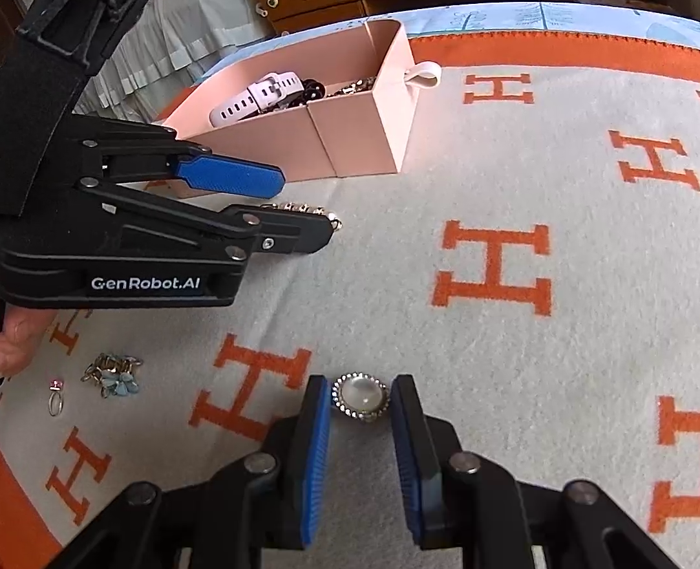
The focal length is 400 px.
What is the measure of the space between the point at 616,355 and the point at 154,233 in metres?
0.15

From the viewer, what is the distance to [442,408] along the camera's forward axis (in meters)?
0.12

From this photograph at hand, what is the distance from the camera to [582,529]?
5.3 cm

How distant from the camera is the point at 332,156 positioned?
202 millimetres

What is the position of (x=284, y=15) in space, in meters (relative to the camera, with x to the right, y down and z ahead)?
(-0.213, -0.846, 1.029)

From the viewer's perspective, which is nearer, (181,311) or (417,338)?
(417,338)

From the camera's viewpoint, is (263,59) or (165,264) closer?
(165,264)

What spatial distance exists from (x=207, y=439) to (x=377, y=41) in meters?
0.28

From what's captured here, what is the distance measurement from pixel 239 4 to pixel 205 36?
15.9cm

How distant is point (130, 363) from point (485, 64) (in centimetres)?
30.1

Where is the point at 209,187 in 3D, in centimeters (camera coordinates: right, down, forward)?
(-7.1, -4.9, 18.7)

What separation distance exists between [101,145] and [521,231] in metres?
0.18

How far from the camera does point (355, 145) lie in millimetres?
192

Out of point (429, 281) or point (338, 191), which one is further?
point (338, 191)

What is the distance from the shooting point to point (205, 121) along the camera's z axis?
0.950 feet

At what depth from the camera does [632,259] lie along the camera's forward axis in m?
0.13

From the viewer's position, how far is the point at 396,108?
0.19 meters

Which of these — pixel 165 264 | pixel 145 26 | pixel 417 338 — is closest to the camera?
pixel 165 264

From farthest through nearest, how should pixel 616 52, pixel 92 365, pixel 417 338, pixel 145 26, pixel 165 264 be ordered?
pixel 145 26 > pixel 616 52 > pixel 92 365 > pixel 417 338 > pixel 165 264

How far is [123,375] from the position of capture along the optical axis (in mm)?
164

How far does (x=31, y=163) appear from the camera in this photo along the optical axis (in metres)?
0.07

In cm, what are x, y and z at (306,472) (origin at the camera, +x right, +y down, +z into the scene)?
(-0.9, 4.0, 7.8)

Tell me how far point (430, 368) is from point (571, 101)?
0.19 meters
